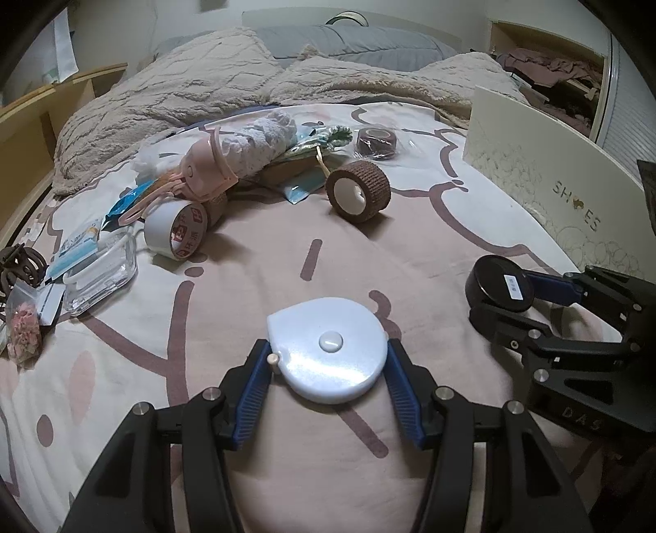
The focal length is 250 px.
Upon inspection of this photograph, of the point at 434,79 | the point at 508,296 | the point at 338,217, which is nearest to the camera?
the point at 508,296

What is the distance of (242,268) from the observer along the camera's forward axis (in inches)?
6.08

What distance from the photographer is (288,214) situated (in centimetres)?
19.3

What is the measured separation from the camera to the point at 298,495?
0.073m

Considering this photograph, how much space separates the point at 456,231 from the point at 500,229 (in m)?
0.052

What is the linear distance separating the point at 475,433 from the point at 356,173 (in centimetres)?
15.5

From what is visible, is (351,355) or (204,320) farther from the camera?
(204,320)

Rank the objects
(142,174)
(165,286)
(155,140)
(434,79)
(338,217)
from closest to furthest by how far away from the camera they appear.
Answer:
(165,286) < (338,217) < (142,174) < (155,140) < (434,79)

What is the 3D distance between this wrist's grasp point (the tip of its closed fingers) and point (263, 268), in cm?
6.2

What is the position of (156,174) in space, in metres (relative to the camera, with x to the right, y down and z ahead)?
(-0.191, -0.121, 0.219)

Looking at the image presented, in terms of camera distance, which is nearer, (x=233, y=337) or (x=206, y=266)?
(x=233, y=337)

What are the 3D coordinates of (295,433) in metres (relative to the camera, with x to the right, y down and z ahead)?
(-0.012, 0.064, 0.092)

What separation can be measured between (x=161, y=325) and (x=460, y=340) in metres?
0.169

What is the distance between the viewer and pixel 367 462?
8.3 cm

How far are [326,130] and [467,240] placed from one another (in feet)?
0.494

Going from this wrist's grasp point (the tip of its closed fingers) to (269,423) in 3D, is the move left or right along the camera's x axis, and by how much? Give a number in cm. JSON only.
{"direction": "left", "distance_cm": 2.4}

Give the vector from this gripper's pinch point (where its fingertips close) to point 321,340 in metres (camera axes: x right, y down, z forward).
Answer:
(-0.001, -0.009, -0.023)

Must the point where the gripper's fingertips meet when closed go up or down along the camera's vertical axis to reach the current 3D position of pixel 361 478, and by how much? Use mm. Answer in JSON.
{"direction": "down", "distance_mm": 45}

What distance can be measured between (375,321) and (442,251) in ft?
0.279

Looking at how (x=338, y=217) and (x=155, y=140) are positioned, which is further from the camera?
(x=155, y=140)

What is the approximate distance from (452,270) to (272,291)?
11.4 centimetres

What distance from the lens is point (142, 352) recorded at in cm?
11.0

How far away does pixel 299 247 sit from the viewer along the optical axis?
0.166 m

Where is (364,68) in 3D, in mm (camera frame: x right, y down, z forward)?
(94, -519, 445)

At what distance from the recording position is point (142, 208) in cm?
14.3

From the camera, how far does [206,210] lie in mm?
168

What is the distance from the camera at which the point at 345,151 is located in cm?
26.0
